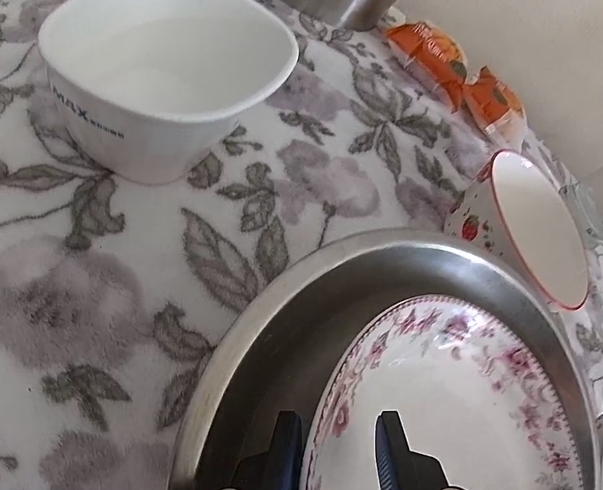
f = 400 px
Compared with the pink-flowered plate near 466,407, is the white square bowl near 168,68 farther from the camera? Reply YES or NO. YES.
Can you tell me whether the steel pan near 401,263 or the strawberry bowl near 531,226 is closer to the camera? steel pan
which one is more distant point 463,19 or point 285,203 point 463,19
